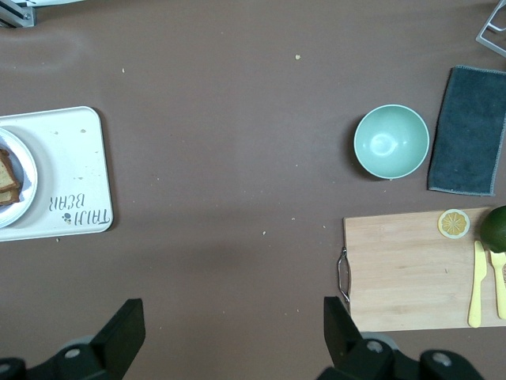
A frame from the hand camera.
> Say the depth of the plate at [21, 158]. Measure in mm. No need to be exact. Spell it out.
Six hundred forty-seven millimetres
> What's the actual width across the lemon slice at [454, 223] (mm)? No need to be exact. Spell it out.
Sixty millimetres
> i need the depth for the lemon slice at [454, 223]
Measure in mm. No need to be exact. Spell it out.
Five hundred ninety millimetres
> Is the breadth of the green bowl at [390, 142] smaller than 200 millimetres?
Yes
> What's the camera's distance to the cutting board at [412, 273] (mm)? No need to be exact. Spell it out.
Six hundred four millimetres
